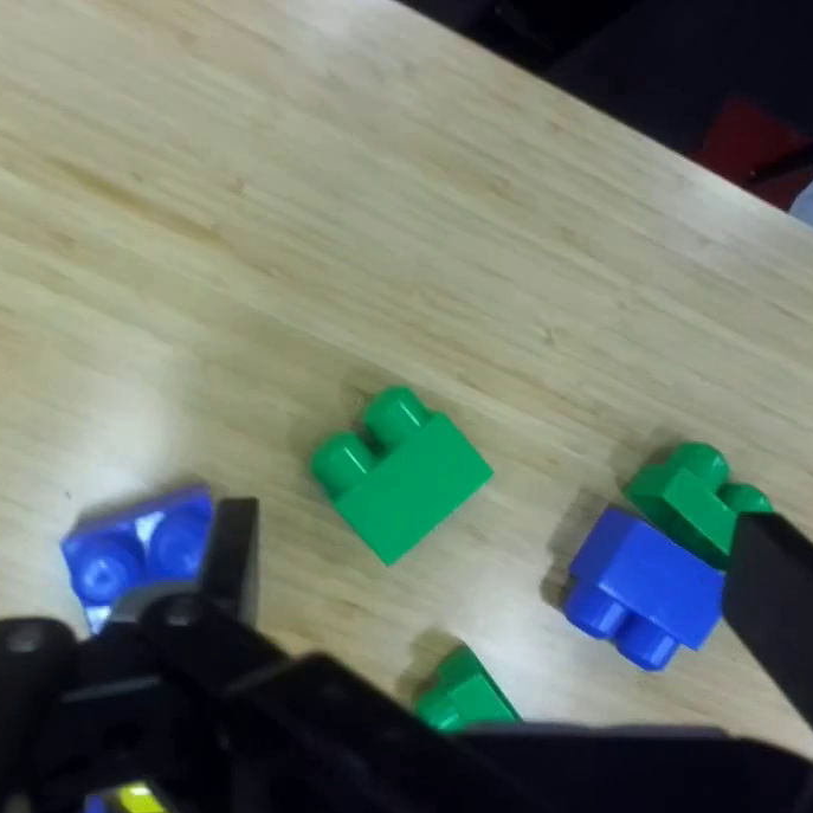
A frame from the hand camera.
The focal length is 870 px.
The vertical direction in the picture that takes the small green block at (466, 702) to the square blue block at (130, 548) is up.
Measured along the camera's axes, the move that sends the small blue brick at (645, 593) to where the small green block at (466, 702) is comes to 3 inches to the left, 2 inches down and 0 inches back.
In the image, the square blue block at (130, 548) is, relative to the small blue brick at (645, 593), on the left.
